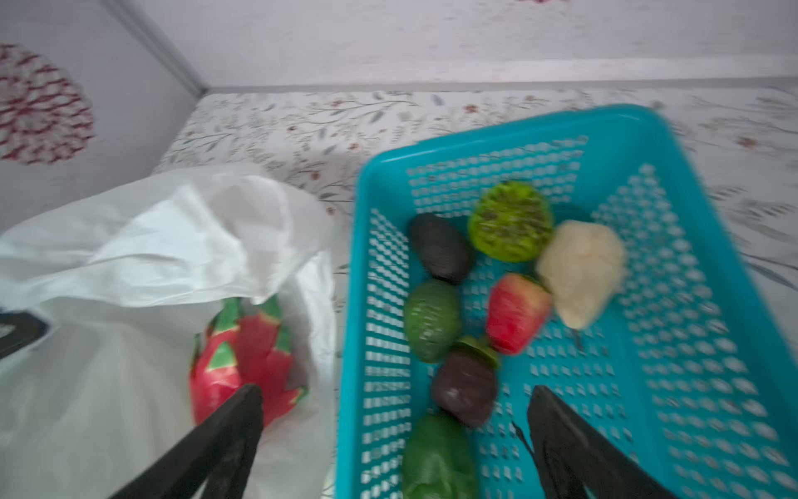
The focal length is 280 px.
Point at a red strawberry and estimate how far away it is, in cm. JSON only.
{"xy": [519, 305], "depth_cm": 24.8}
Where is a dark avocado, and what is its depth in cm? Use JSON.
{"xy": [442, 246], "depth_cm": 28.7}
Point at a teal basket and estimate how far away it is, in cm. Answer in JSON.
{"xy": [680, 380], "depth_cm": 20.6}
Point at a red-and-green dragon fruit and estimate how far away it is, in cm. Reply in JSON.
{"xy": [245, 356], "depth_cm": 26.2}
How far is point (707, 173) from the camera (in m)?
0.297
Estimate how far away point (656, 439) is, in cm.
22.3
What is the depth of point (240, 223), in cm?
19.1
